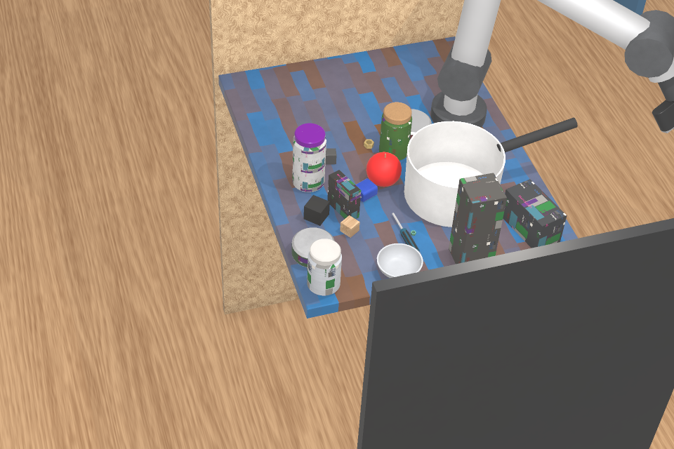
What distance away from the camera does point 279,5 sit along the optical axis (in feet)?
8.731

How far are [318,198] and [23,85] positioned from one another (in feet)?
6.351

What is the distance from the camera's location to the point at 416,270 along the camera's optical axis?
2338 mm

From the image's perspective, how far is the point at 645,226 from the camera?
1.827 meters

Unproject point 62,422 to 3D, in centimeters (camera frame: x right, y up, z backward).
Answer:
(-71.1, -51.4, -309.7)

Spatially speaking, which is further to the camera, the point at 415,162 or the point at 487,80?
the point at 487,80

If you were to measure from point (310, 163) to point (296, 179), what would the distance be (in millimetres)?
64

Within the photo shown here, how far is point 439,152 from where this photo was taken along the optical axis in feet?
8.358

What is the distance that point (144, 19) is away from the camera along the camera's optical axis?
4.298 metres

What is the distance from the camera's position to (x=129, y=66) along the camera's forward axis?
4111mm

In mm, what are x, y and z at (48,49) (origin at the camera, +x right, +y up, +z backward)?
(-1006, 610, -4160)

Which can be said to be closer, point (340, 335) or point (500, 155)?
point (500, 155)

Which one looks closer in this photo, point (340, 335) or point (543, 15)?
point (340, 335)

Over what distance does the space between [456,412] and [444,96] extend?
35.18 inches

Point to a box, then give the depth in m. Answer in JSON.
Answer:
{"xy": [343, 195], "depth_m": 2.403}

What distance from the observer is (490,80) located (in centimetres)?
413.8

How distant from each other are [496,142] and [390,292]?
0.825 metres

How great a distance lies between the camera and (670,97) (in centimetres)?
243.2
